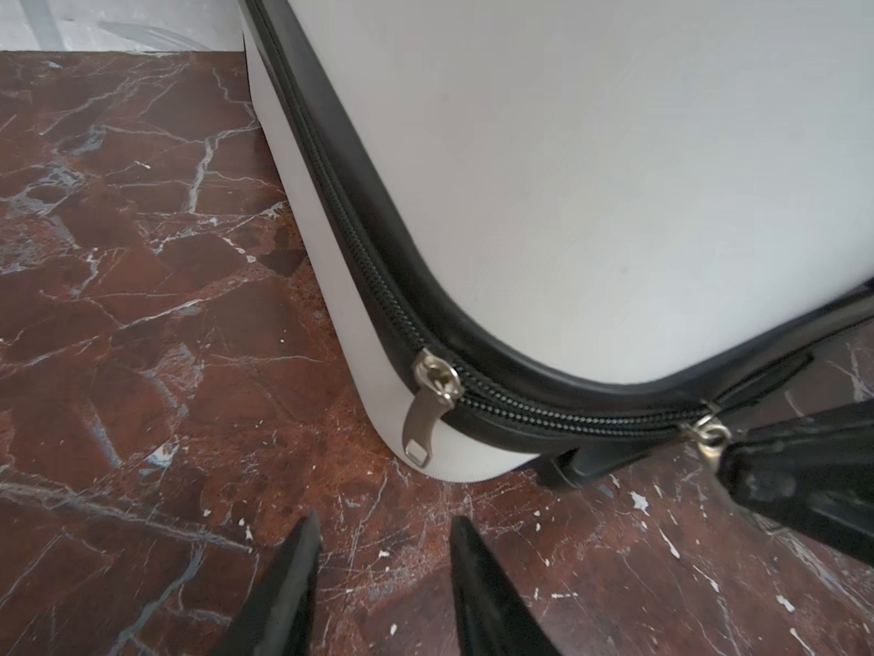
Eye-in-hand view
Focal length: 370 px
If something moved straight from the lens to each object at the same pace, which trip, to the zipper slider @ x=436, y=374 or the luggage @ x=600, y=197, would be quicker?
The luggage
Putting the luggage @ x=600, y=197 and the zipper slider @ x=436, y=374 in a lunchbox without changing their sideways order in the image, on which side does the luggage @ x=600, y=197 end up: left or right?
Right
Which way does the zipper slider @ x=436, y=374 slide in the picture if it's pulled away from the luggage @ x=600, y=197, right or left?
Left
